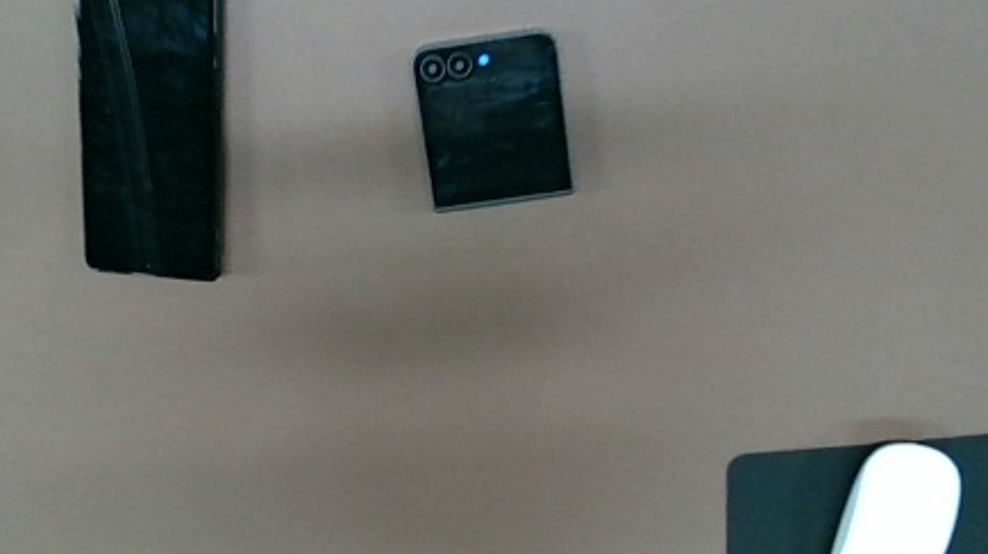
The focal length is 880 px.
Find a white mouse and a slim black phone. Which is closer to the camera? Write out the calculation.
White mouse: pixel (900, 518), depth ≈ 49.4 cm
Slim black phone: pixel (153, 26), depth ≈ 42.8 cm
Depths: 42.8 < 49.4
Closer: slim black phone
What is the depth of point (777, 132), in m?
0.443
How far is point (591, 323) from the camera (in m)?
0.479
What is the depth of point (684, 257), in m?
0.466
